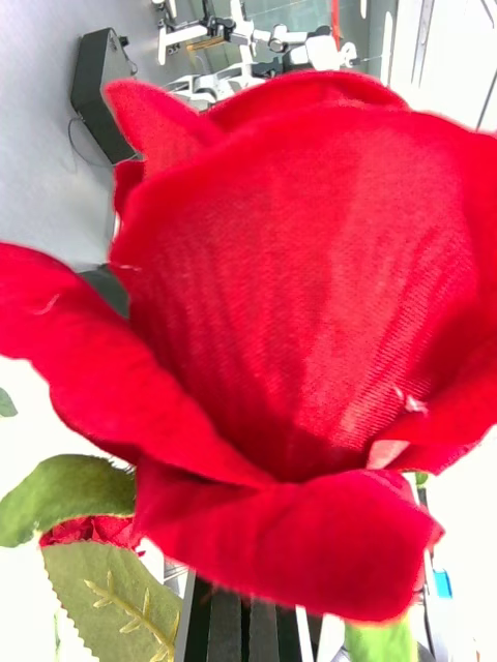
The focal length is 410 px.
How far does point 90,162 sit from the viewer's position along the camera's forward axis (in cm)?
221.0

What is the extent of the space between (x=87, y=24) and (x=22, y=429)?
2.713 meters

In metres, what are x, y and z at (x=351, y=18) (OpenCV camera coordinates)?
(0.862, -2.573, 3.289)

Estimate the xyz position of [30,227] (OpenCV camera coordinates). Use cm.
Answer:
(-88.7, -43.0, 165.9)

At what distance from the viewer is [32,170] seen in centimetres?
172.9

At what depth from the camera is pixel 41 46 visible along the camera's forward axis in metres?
1.892

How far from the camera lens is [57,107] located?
6.438ft

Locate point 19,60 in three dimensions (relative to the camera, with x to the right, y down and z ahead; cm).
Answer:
(-97.6, -116.7, 172.6)

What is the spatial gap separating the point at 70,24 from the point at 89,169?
0.788 m

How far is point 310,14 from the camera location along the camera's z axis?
3909mm

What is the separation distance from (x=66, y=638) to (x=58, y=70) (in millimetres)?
2364

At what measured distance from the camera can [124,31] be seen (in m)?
2.845

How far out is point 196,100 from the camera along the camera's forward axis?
2.302m

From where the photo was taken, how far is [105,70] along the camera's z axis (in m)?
2.158

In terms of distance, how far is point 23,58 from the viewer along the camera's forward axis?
5.740 feet

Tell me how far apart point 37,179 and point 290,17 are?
11.480ft

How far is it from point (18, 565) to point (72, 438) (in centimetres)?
18.9
